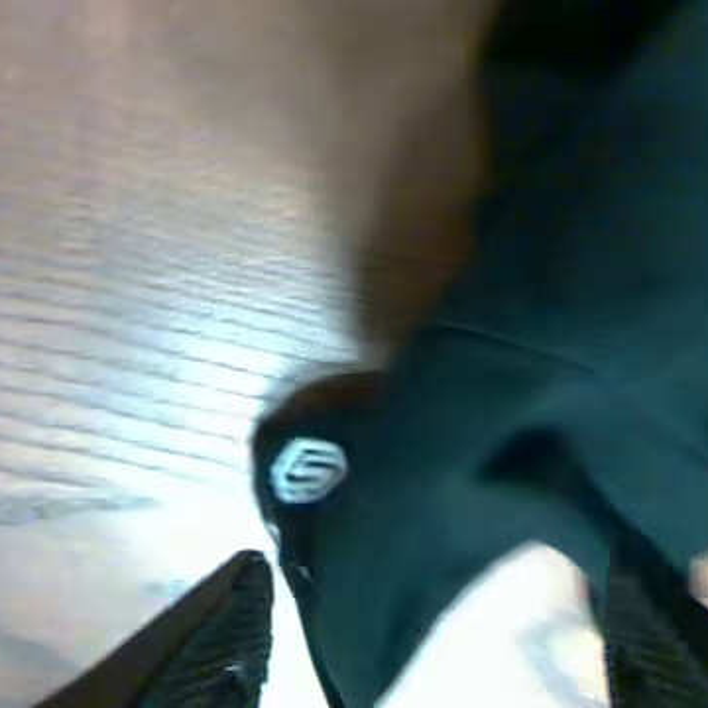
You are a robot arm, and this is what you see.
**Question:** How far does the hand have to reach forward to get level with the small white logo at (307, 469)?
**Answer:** 8.3 cm.

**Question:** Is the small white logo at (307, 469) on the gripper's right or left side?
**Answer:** Left.

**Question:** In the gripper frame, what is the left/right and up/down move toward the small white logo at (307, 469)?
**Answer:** 3.4 cm to the left, 4.0 cm down.

